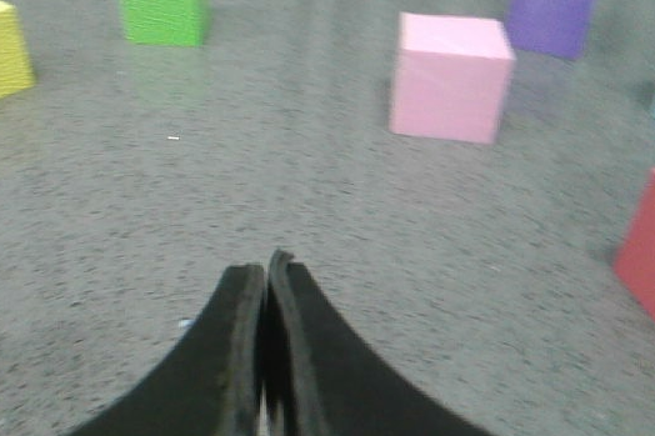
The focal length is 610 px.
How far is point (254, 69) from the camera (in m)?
0.47
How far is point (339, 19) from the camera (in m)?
0.56
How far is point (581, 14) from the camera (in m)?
0.47
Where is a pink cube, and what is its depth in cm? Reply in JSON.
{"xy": [454, 68], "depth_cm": 36.6}
